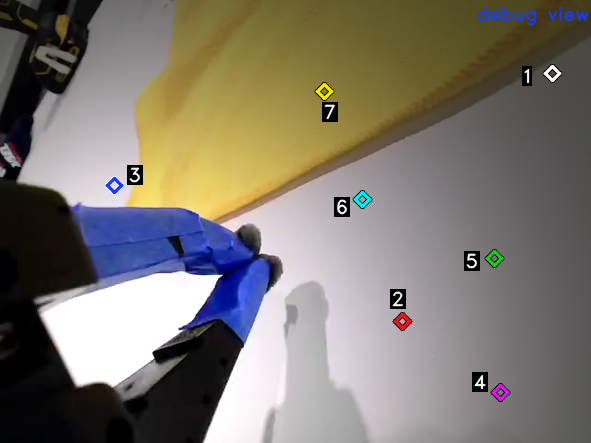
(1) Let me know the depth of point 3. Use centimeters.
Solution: roughly 36.8 cm
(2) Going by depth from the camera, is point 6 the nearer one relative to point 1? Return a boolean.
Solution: false
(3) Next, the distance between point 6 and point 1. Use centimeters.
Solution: roughly 6.7 cm
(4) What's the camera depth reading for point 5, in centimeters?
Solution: roughly 11.1 cm
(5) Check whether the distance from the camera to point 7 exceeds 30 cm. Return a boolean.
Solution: false
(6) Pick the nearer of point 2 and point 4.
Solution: point 4
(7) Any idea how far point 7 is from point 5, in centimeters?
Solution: roughly 10.3 cm
